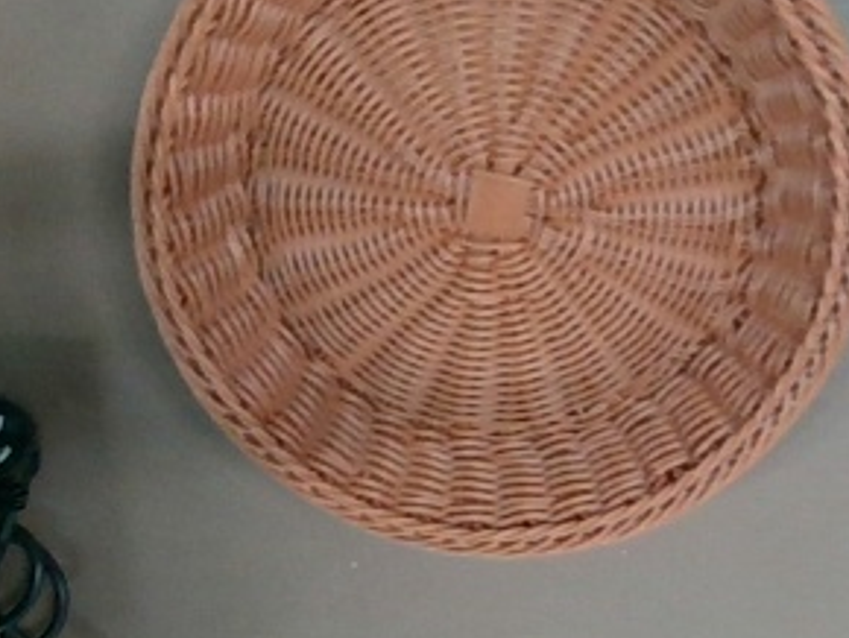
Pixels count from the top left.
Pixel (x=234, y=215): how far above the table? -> Roughly 23 mm
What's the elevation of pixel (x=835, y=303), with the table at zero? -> Roughly 59 mm
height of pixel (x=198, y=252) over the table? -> Roughly 40 mm
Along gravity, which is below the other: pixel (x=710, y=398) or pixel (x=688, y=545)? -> Pixel (x=688, y=545)
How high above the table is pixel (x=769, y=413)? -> Roughly 58 mm
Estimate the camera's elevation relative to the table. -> Roughly 495 mm
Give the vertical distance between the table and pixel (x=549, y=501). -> Roughly 41 mm
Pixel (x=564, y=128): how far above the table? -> Roughly 15 mm
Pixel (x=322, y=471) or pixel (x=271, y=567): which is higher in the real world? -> Pixel (x=322, y=471)
